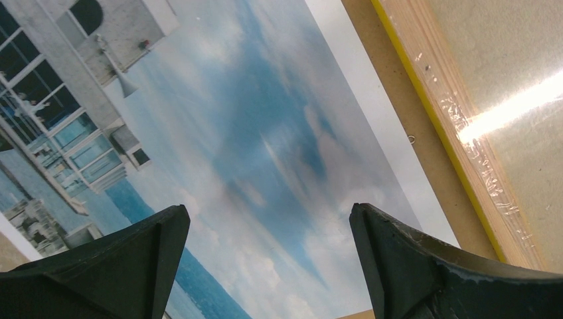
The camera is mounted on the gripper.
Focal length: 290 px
Q: distance from camera to the spot at pixel (277, 184)? Tell me briefly.
A: 179 mm from the camera.
Q: distance from camera to the spot at pixel (504, 31)? Tell me briefly.
A: 134 mm from the camera.
Q: distance from camera to the spot at pixel (463, 79)? Tell me briefly.
A: 143 mm from the camera.
Q: distance from camera to the spot at pixel (176, 167)? Tell me briefly.
A: 184 mm from the camera.
Q: distance from camera to the spot at pixel (539, 195)? Tell me briefly.
A: 156 mm from the camera.
